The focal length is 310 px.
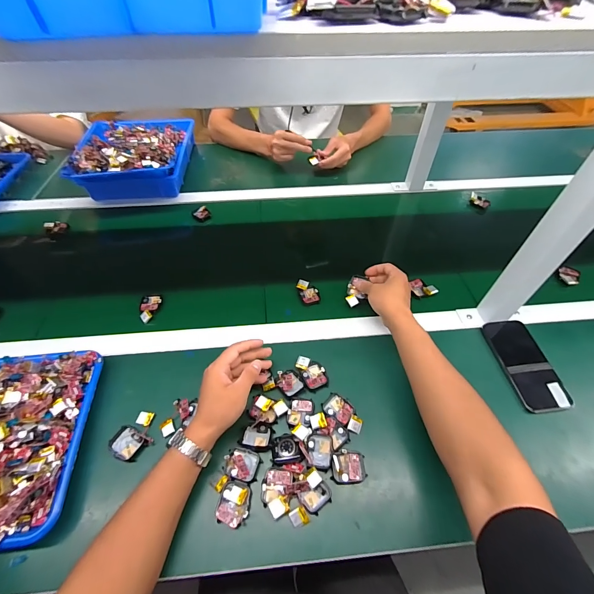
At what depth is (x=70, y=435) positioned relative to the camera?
0.428 metres

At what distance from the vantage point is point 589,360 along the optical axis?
516mm

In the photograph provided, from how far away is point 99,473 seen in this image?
1.375ft

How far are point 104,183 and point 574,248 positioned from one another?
0.904m

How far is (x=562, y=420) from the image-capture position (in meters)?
0.462

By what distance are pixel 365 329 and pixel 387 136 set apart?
73.2 cm

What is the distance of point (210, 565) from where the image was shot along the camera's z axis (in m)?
0.359

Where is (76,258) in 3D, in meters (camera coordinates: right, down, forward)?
(-0.857, -0.149, 1.222)

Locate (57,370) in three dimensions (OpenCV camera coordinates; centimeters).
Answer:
(-36.3, 11.2, 47.8)

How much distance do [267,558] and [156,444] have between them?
20.7 cm

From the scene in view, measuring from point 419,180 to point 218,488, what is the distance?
0.781 meters

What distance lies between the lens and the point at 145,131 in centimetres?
88.3

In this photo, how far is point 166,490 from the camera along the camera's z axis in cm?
36.1

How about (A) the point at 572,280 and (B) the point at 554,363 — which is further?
(A) the point at 572,280

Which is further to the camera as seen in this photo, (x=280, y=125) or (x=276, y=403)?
(x=280, y=125)

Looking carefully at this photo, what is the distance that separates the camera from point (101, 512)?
1.302 ft

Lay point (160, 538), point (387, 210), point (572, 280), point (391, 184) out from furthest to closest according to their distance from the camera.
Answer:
1. point (387, 210)
2. point (391, 184)
3. point (572, 280)
4. point (160, 538)

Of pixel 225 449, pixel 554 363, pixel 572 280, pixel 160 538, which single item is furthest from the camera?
pixel 572 280

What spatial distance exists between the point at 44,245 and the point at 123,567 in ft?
3.986

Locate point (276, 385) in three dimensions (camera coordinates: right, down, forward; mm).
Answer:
(-32, 137, 489)

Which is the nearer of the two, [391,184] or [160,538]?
[160,538]

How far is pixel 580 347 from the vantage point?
524 millimetres

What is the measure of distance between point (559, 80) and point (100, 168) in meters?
0.800
